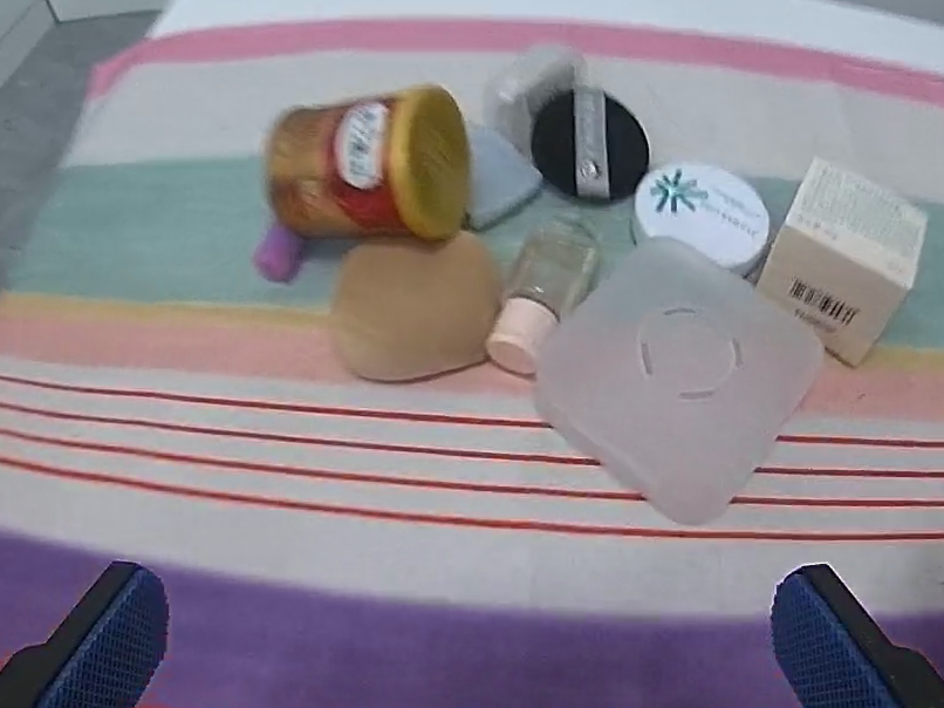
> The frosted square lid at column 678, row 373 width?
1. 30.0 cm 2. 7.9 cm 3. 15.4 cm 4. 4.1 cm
2.
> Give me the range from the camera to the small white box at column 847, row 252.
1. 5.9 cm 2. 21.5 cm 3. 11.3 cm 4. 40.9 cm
2.
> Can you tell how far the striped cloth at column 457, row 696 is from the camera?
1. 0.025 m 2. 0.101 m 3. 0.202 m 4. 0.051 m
3.
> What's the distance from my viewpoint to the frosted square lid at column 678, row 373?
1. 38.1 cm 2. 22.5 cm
2.
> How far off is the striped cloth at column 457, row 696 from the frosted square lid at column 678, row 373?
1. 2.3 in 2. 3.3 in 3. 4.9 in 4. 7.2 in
3.
